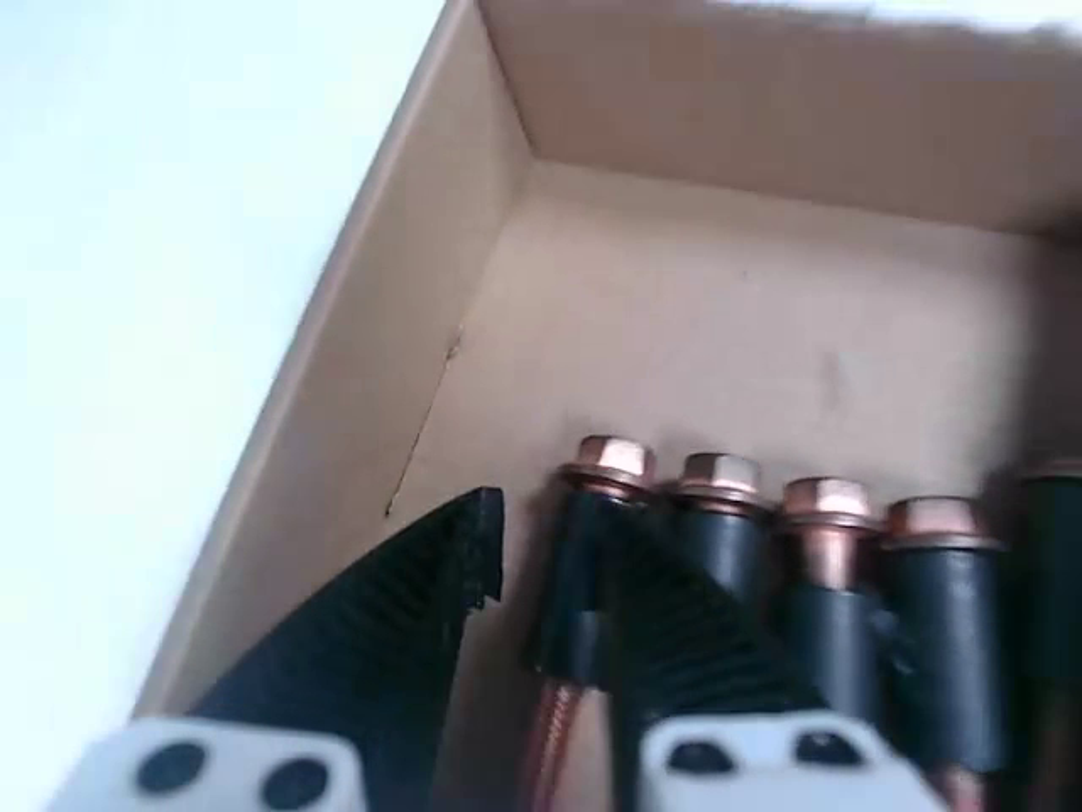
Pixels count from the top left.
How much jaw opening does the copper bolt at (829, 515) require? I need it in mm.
14 millimetres
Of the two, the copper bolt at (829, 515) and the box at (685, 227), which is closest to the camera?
the copper bolt
